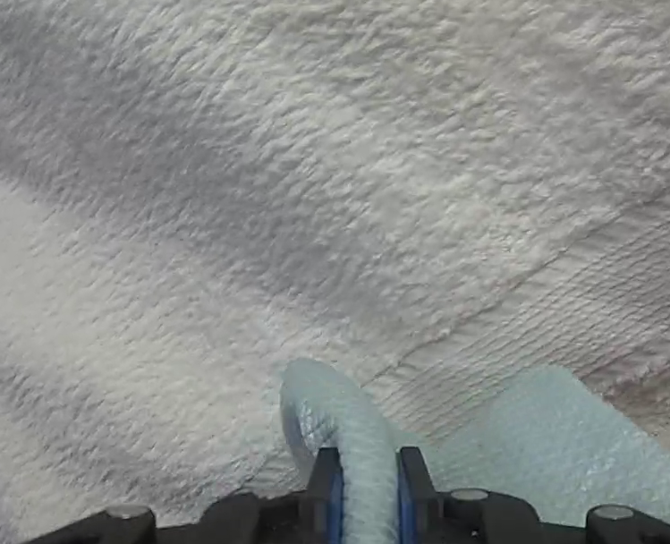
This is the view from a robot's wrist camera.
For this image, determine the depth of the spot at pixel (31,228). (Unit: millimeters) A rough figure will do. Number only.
293
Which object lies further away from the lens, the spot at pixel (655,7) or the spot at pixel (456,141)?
spot at pixel (456,141)
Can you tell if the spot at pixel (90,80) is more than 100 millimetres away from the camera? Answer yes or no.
yes
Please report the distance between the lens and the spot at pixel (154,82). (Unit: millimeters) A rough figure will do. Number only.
219
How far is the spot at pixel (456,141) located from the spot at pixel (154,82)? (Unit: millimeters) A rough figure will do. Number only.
106
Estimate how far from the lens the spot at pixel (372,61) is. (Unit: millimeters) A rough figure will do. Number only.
197
